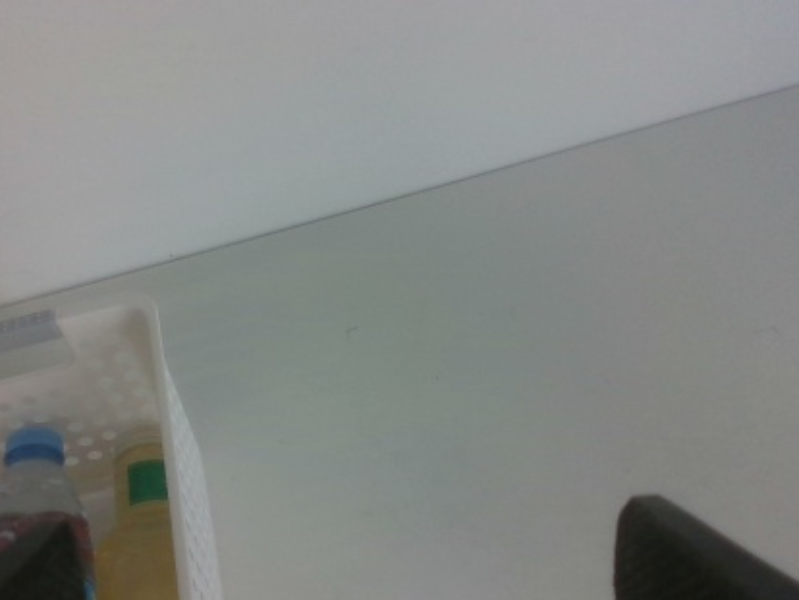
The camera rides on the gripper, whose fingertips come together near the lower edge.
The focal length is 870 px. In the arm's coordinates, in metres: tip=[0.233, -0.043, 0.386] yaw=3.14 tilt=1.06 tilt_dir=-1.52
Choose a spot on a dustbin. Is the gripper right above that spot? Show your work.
Dustbin: at (186, 502)
Going straight down, the gripper lands: below the image
Error right in the image: about -0.103 m
Error up in the image: about 0.160 m
Image right, in the arm's axes = (cos(yaw), sin(yaw)) = (cos(3.14), sin(3.14)) = (-1.000, 0.002)
Image up, in the arm's axes = (-sin(yaw), cos(yaw)) = (-0.002, -1.000)
Move = error right * image right + error up * image up = -0.103 * (-1.000, 0.002) + 0.160 * (-0.002, -1.000) = (0.103, -0.160) m
New position = tip + move = (0.233, -0.043) + (0.103, -0.160) = (0.336, -0.203) m
Length of the move = sqrt(0.103^2 + (-0.160)^2) = 0.190 m
Lined up (within 0.02 m)? 0.190 >= 0.02, so no
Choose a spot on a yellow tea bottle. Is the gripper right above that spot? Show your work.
Yellow tea bottle: at (141, 560)
Going straight down, the gripper lands: below the image
Error right in the image: about -0.144 m
Error up in the image: about 0.164 m
Image right, in the arm's axes = (cos(yaw), sin(yaw)) = (cos(3.14), sin(3.14)) = (-1.000, 0.002)
Image up, in the arm's axes = (-sin(yaw), cos(yaw)) = (-0.002, -1.000)
Move = error right * image right + error up * image up = -0.144 * (-1.000, 0.002) + 0.164 * (-0.002, -1.000) = (0.144, -0.164) m
New position = tip + move = (0.233, -0.043) + (0.144, -0.164) = (0.377, -0.207) m
Length of the move = sqrt(0.144^2 + (-0.164)^2) = 0.218 m
Lined up (within 0.02 m)? 0.218 >= 0.02, so no
